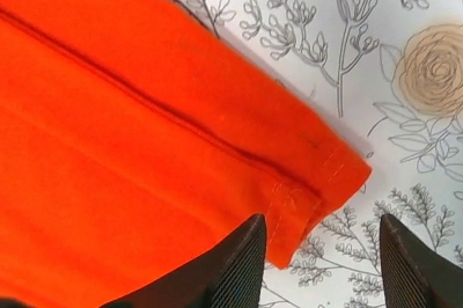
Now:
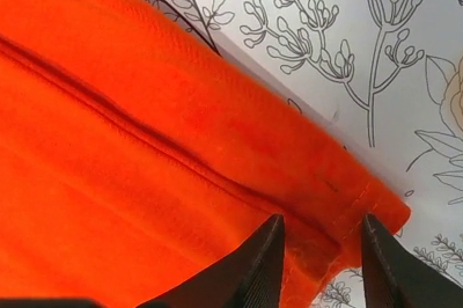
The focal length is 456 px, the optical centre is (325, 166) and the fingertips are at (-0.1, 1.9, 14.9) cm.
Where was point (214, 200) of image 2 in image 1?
[217, 162]
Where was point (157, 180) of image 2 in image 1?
[169, 147]
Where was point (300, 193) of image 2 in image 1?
[287, 154]
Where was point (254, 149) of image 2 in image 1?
[250, 120]
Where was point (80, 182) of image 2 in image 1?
[100, 153]
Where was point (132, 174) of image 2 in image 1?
[147, 143]
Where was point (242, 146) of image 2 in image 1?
[240, 117]
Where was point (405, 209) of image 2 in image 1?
[367, 168]
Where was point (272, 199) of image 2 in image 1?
[265, 159]
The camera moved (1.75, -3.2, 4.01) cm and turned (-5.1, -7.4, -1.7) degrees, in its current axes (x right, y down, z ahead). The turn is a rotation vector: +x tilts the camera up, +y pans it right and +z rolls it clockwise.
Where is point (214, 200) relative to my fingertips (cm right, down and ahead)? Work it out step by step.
Match in image 1: (217, 162)
Lens distortion: small
Without the rotation = (217, 162) rotated by (5.1, 7.4, 1.7) degrees = (278, 119)
Parallax in y = 119 − 200 = -81 px
Pixels from centre = 119 − 166 = -47 px
Depth = (focal length × move down − pixels from centre × move ahead) ÷ parallax = (456 × (-3.2) − (-47) × 4.01) ÷ (-81) = (-1459.2 − (-188.47)) ÷ (-81) = -1270.73 ÷ (-81) = 15.7 cm
Right of the camera = (x − centre x) × depth ÷ focal length = (214 − 325) × 15.7 ÷ 456 = -3.8 cm
Down from the camera = (y − centre y) × depth ÷ focal length = (200 − 166) × 15.7 ÷ 456 = 1.2 cm
Offset = (right, down, depth) − fingertips = (-3.8, 1.2, 15.7) − (-0.1, 1.9, 14.9) = (-3.7, -0.7, 0.8) cm
Between the fingers? maybe
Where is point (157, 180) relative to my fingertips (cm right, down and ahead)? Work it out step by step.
Match in image 1: (169, 147)
Lens distortion: small
Without the rotation = (169, 147) rotated by (5.1, 7.4, 1.7) degrees = (233, 104)
Parallax in x = 233 − 157 = 76 px
Pixels from centre = 233 − 325 = -92 px
Depth = (focal length × move right − pixels from centre × move ahead) ÷ parallax = (456 × 1.75 − (-92) × 4.01) ÷ 76 = (798 − (-368.92)) ÷ 76 = 1166.92 ÷ 76 = 15.4 cm
Right of the camera = (x − centre x) × depth ÷ focal length = (157 − 325) × 15.4 ÷ 456 = -5.7 cm
Down from the camera = (y − centre y) × depth ÷ focal length = (180 − 166) × 15.4 ÷ 456 = 0.5 cm
Offset = (right, down, depth) − fingertips = (-5.7, 0.5, 15.4) − (-0.1, 1.9, 14.9) = (-5.6, -1.4, 0.5) cm
Between the fingers? no
